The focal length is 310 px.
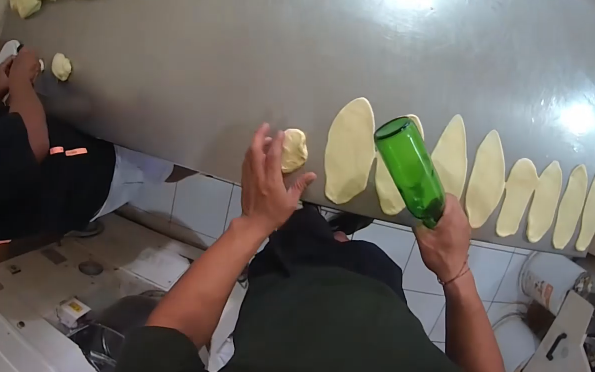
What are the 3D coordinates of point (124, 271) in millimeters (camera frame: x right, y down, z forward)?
(-734, 382, 1130)

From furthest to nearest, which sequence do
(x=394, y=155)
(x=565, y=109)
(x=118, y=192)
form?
(x=118, y=192)
(x=565, y=109)
(x=394, y=155)

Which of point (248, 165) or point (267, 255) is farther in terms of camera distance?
point (267, 255)

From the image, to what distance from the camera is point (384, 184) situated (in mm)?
524

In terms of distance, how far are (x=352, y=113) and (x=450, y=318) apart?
37.2cm

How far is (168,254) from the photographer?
1361 millimetres

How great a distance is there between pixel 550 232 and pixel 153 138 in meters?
0.877

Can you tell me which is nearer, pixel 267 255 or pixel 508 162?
pixel 508 162

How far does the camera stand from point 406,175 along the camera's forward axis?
1.299 feet

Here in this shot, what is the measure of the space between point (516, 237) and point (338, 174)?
15.65 inches

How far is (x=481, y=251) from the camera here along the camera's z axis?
4.542 feet

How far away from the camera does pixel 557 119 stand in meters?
0.454

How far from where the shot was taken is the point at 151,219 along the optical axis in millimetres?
1528

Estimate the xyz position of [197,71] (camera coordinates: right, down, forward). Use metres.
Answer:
(-0.198, -0.220, 0.552)

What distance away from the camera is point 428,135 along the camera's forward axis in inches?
19.73

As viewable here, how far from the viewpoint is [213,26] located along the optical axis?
529 millimetres

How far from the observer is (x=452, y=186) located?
507 mm

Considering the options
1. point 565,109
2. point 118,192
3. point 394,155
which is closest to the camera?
point 394,155

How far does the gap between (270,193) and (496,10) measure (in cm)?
56.3

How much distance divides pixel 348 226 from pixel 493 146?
85.7cm

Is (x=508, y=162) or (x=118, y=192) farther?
(x=118, y=192)

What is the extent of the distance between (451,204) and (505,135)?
0.217m

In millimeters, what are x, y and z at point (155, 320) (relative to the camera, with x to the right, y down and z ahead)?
(-191, 187, 357)
